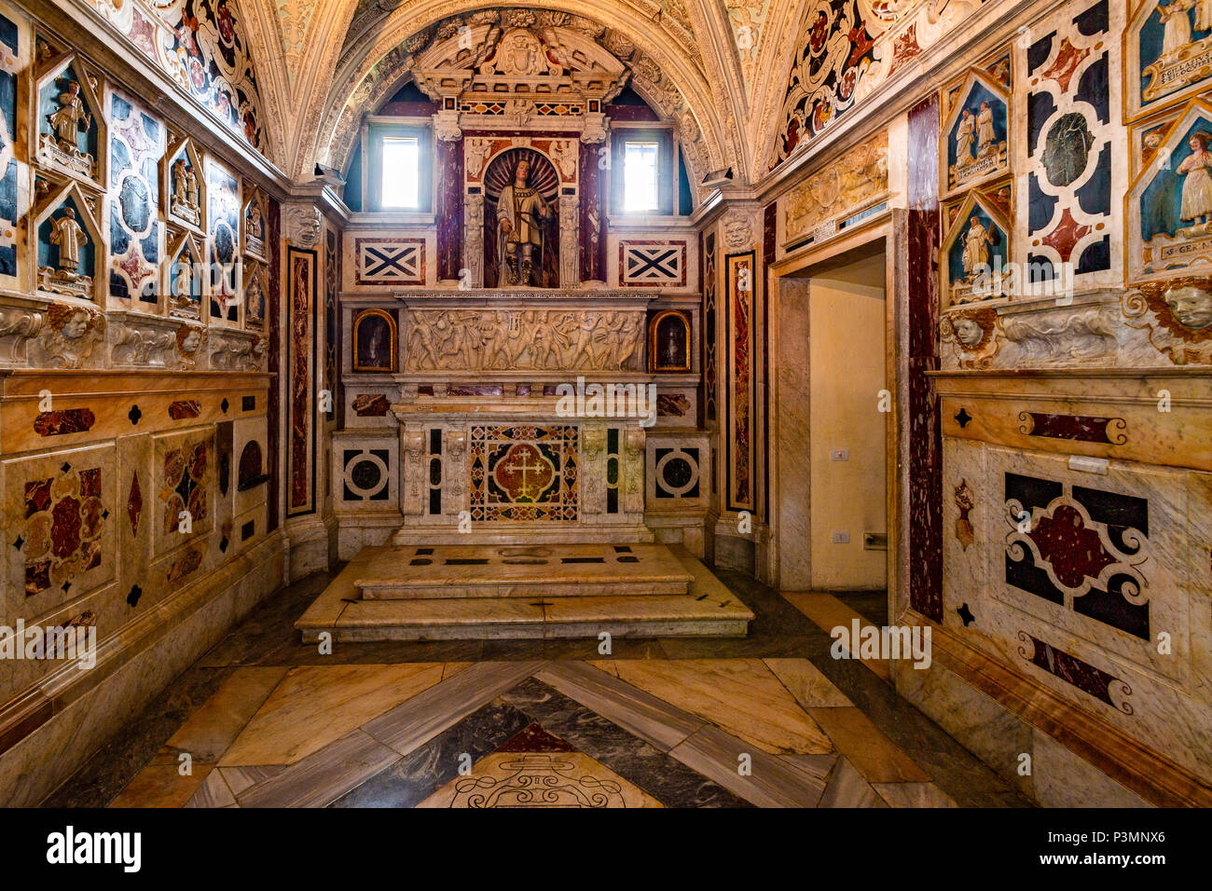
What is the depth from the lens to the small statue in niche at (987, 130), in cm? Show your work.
Edge pixels: (986, 102), (986, 155)
True size parallel to the image plane ≈ 31.4 cm
Size in the image = 155 - 102 = 53 px
Focal length ≈ 560 px
Distance = focal length · true size / size in the image = 560 · 31.4 / 53 = 331.8 cm
